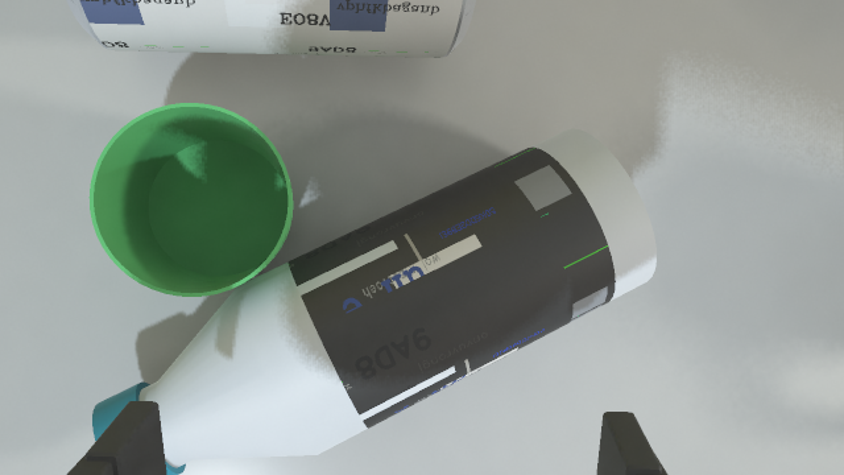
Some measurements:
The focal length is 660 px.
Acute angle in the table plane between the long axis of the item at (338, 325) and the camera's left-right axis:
26 degrees
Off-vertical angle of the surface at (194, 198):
90 degrees
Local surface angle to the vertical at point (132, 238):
2 degrees
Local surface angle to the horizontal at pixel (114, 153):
89 degrees
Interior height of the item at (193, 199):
5.0 centimeters
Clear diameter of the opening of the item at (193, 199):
5.0 centimeters
